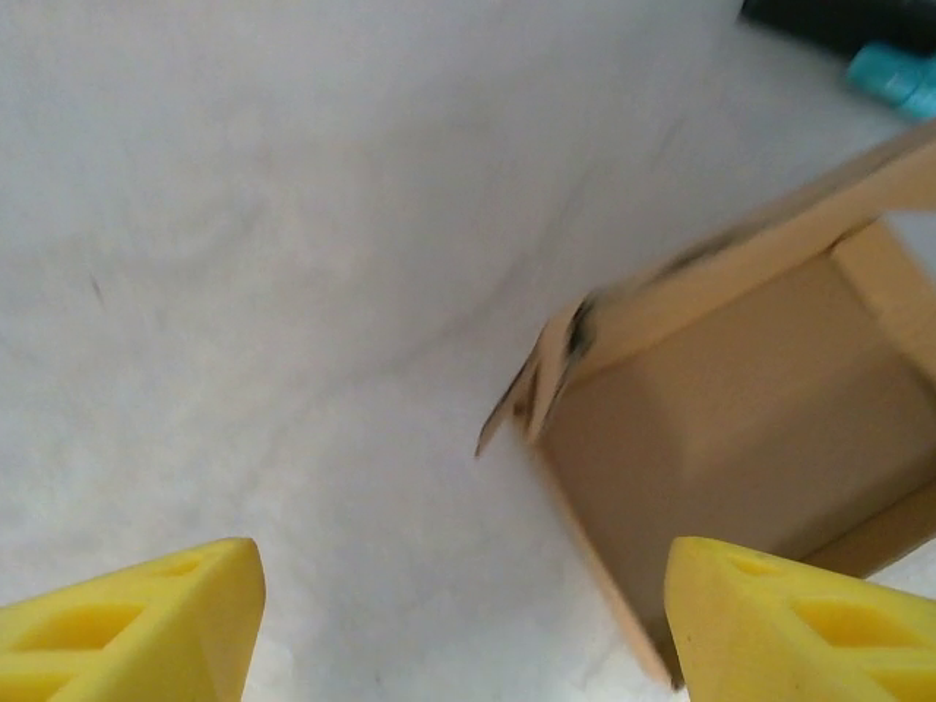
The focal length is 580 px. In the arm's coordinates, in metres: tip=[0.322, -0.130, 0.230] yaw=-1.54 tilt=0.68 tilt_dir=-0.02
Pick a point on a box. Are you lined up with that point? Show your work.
Box: at (739, 395)
Going straight down, the gripper lands at: (445, 512)
Offset right in the image ≈ 0.162 m
Offset up in the image ≈ 0.061 m
Image right, in the arm's axes = (cos(yaw), sin(yaw)) = (cos(-1.54), sin(-1.54)) = (0.031, -1.000)
Image up, in the arm's axes = (-sin(yaw), cos(yaw)) = (1.000, 0.031)
Move = offset right · image right + offset up · image up = 0.162 · (0.031, -1.000) + 0.061 · (1.000, 0.031) = (0.066, -0.160) m
New position = tip + move = (0.322, -0.130) + (0.066, -0.160) = (0.388, -0.290) m
Length of the move = √(0.066² + (-0.160)²) = 0.173 m
Lined up (within 0.02 m)? 0.173 ≥ 0.02, so no
